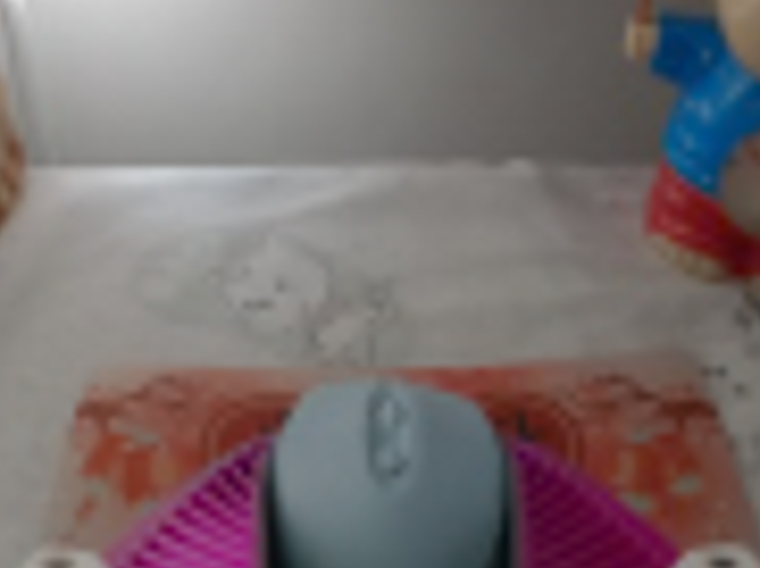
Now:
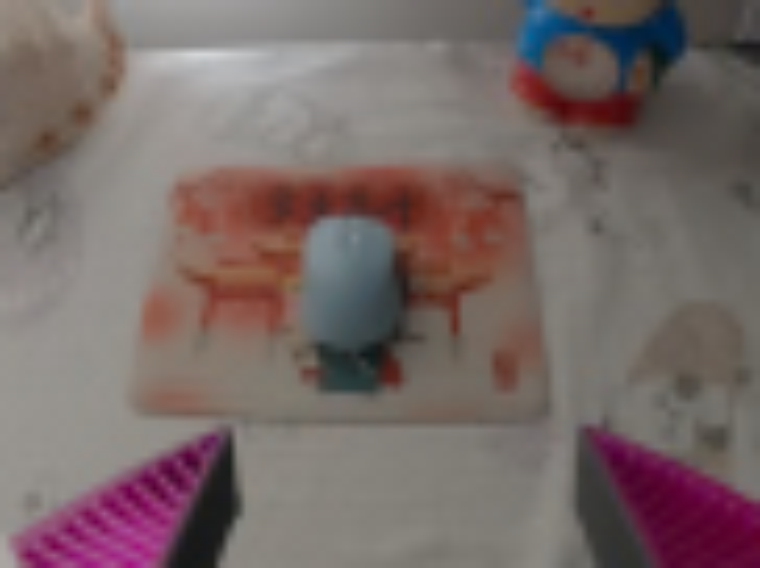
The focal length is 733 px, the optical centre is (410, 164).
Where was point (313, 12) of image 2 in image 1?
[306, 139]
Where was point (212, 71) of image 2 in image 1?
[160, 200]
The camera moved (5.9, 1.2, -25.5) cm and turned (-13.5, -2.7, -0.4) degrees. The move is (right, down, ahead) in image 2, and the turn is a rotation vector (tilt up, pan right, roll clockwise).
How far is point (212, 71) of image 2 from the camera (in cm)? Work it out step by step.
In image 1: (160, 200)
Lens distortion: too large to triangulate
Depth ≈ 63.8 cm
